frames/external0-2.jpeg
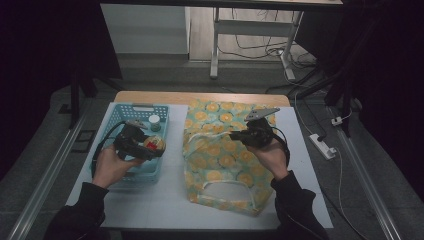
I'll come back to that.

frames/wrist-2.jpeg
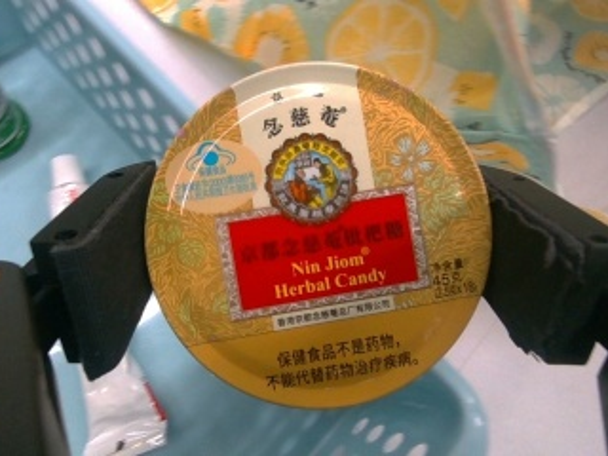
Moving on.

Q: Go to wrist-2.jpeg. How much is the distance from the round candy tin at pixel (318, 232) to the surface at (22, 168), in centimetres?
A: 19.3 centimeters
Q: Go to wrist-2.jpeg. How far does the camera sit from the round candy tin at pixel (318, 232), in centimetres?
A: 7.7 centimeters
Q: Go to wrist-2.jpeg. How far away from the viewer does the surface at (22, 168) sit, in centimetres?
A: 20.0 centimeters
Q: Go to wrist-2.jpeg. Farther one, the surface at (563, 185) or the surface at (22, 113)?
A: the surface at (563, 185)
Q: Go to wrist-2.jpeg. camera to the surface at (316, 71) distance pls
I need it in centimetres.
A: 7.7 centimeters
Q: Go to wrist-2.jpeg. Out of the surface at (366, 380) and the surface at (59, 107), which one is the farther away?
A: the surface at (59, 107)
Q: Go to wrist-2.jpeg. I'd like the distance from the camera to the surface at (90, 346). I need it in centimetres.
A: 6.7 centimeters
